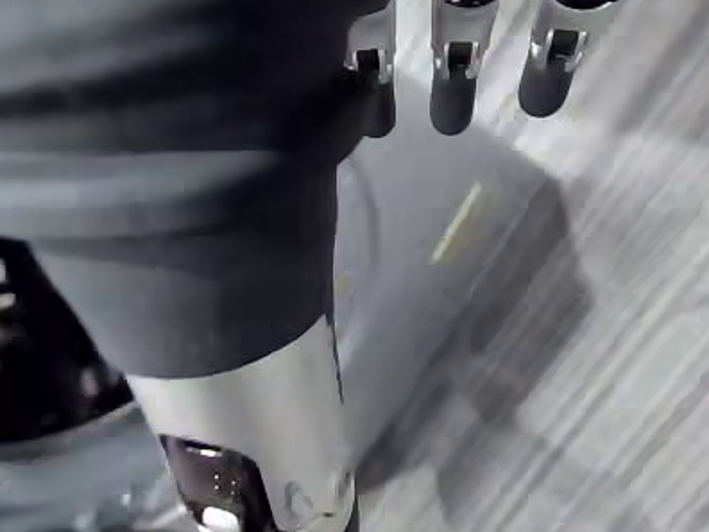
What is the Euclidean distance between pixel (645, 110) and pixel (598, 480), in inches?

~16.0 in

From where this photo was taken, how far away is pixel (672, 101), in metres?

Maybe 0.552 m.

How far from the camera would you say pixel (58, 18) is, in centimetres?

I'd say 4.1 cm.

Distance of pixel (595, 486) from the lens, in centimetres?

Pixel (595, 486) sits about 56.9 cm away.

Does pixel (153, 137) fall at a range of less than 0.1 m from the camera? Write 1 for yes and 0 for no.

1

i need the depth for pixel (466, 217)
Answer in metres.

It's about 0.553 m away.

